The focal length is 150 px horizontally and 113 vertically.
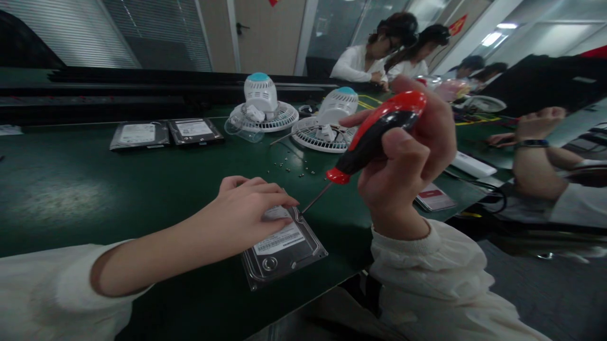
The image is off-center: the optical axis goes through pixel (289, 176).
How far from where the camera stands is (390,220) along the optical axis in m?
0.154

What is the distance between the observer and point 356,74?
979 mm

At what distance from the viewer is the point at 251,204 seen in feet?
0.471

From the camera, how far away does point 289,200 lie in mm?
188

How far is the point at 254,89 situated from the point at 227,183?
1.156 feet

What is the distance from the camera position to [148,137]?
13.15 inches

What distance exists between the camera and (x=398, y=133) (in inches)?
3.86

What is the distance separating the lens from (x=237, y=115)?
0.444m

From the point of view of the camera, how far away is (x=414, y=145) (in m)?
0.093

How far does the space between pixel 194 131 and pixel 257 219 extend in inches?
14.28

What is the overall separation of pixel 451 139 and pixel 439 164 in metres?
0.024

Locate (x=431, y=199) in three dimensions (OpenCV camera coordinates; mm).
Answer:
(287, 62, 302)

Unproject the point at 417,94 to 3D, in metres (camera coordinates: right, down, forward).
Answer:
(0.087, -0.074, 0.101)

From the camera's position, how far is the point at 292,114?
46.2cm

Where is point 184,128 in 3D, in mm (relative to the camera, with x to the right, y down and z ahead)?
(-259, -158, 370)

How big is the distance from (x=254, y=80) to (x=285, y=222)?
1.467ft
